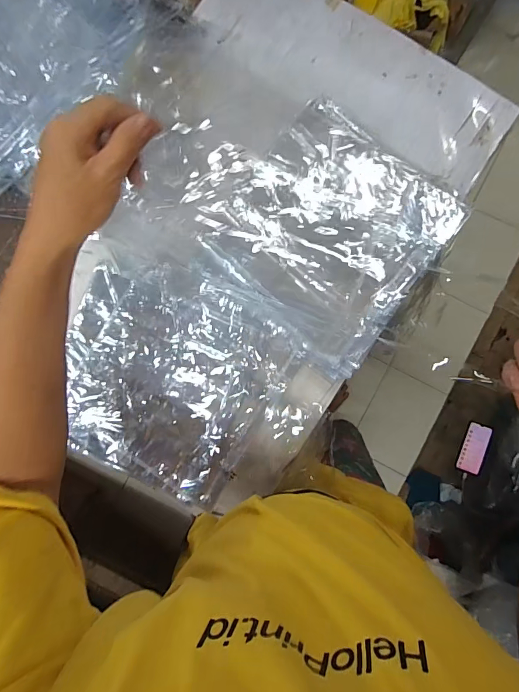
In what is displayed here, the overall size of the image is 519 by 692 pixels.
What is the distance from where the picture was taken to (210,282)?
51.4 centimetres

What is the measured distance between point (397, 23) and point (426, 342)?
0.996m

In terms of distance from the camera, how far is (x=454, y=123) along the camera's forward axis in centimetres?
53.9

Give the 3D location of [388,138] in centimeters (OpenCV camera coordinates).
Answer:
(17.7, -28.5, 54.0)

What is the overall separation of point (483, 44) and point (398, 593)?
77.64 inches

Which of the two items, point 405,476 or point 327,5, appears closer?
point 327,5

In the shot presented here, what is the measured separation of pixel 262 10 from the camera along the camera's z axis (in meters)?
0.559

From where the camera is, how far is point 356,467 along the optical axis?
0.691 metres

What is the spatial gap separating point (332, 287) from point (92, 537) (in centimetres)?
126.7

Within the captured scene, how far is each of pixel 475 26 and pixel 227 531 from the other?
1527 millimetres

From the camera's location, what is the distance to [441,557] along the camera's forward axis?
123.9cm

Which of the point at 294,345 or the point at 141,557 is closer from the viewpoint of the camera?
the point at 294,345

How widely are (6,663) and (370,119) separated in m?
0.656

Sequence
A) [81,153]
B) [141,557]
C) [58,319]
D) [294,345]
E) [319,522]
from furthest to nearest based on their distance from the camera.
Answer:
[141,557] > [294,345] > [319,522] > [58,319] > [81,153]

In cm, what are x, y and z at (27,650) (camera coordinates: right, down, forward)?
(-13.8, 18.1, 23.4)

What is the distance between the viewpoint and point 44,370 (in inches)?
12.71

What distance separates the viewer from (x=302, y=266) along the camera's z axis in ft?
1.682

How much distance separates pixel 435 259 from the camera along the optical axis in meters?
0.501

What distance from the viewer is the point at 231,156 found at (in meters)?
0.523

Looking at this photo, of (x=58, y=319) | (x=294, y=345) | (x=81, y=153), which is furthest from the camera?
(x=294, y=345)

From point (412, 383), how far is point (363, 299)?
89.3 centimetres

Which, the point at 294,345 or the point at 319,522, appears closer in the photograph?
the point at 319,522

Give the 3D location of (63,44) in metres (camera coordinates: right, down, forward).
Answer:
(-0.251, -0.387, 0.505)
